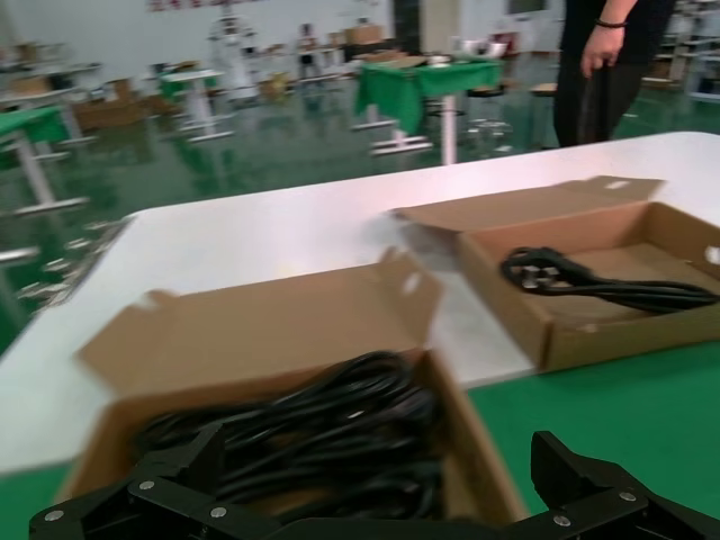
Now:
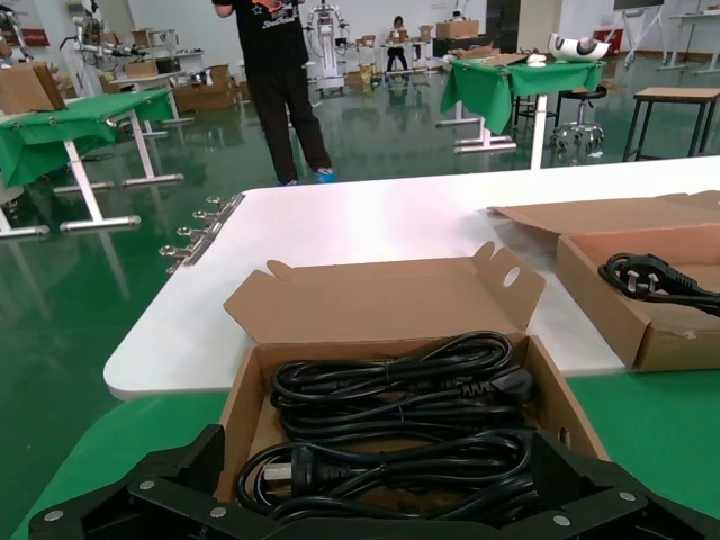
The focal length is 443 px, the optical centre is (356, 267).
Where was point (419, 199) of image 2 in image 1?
[322, 207]
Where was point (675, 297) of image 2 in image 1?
[574, 289]
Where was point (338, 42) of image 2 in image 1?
[246, 51]
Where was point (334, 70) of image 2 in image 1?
[245, 80]
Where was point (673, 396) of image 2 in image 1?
[581, 395]
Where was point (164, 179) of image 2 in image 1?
[64, 205]
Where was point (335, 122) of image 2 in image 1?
[251, 132]
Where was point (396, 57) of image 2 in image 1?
[308, 65]
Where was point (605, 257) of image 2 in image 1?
[505, 252]
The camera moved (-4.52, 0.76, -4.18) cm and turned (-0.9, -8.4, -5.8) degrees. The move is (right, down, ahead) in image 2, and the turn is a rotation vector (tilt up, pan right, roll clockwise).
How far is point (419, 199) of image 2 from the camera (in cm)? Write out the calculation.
Same point in image 1: (322, 207)
Lens distortion: small
With the camera's turn undone = (322, 207) rotated by (0.9, 8.4, 5.8) degrees = (394, 200)
Shift in x = 394 - 419 = -25 px
Pixels from centre = 394 - 356 = 38 px
Depth = (focal length × move right - pixels from centre × move ahead) / shift = (443 × (-4.52) - 38 × (-4.18)) / (-25) = (-2002.36 - (-158.84)) / (-25) = -1843.52 / (-25) = 73.7 cm
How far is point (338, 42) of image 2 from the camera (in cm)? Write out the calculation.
Same point in image 1: (246, 51)
Lens distortion: small
With the camera's turn undone = (246, 51) rotated by (0.9, 8.4, 5.8) degrees = (334, 40)
Shift in x = 334 - 338 = -4 px, too small to triangulate
Depth ≈ 594.1 cm
